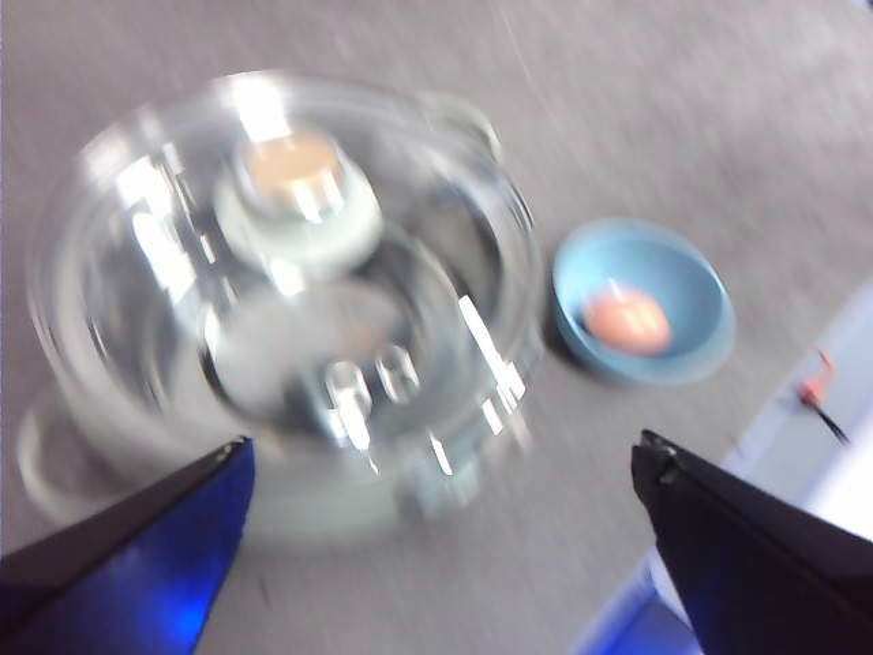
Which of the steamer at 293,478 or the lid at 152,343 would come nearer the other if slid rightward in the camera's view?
the lid
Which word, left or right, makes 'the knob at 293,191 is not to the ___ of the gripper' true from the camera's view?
right
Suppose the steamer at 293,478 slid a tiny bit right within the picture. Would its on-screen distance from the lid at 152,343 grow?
yes
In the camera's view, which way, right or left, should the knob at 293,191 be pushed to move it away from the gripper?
left
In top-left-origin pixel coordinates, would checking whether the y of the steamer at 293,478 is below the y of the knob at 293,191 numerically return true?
no
